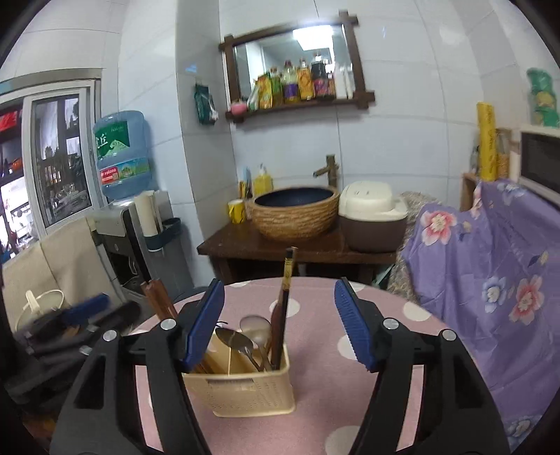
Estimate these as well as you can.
The direct distance between the spot at (x=259, y=58) and the holder @ (x=245, y=385) works out to 1.321 metres.
In this photo, of the dark chopstick @ (x=284, y=308) and the spot at (x=161, y=195), the more distant one is the spot at (x=161, y=195).
The depth of the holder @ (x=245, y=385) is 0.191 metres.
The image puts the spot at (x=390, y=160) at a depth of 0.939 metres.
The spot at (x=177, y=340) appears at a camera distance of 0.073 metres.
